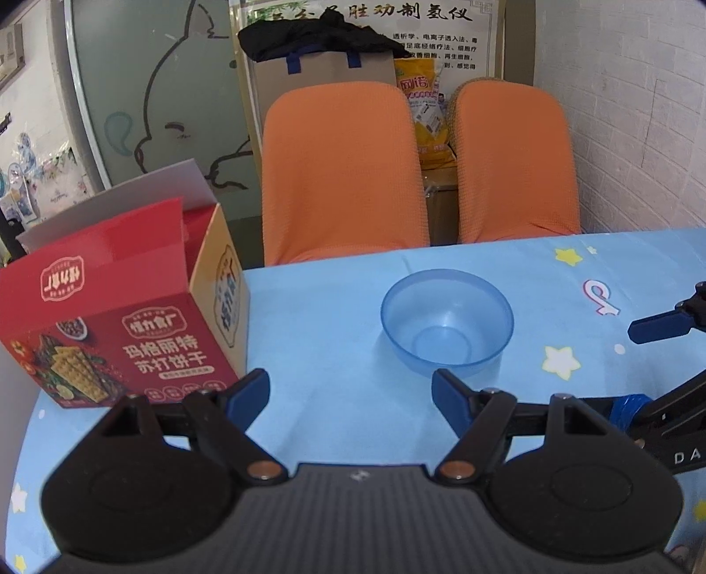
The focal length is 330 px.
[request] If I'm looking through this camera, how far away is the open red biscuit box near (128, 327)? A rough figure will do.
[reply] 18cm
[request] Along the viewing direction, how far away is the point at (600, 68)? A rough figure will do.
[reply] 59cm
[request] ok so the point at (546, 349) and the point at (228, 172), which one is further away from the camera in this shot
[reply] the point at (228, 172)
[request] Going by depth from the camera, is the point at (270, 418) the nearer one relative to the point at (366, 202)? Return a boolean.
[reply] true
[request] Depth check: is the point at (347, 160) in front of the blue star-print tablecloth near (336, 411) from the camera's point of view? Return a boolean.
[reply] false
[request] What is the true 3D distance from the open red biscuit box near (128, 327) to the blue star-print tablecloth near (336, 411)? A rough figure will do.
[reply] 16cm
[request] In this picture, how far from the camera is the point at (603, 379)? A rough figure will do.
[reply] 22cm
